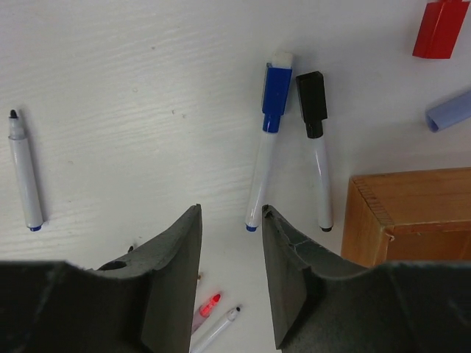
- distance left right from fingers to the black cap at x=311, y=92, in mm?
= 40 right
- Align with the pen at x=277, y=76: left or right?
= right
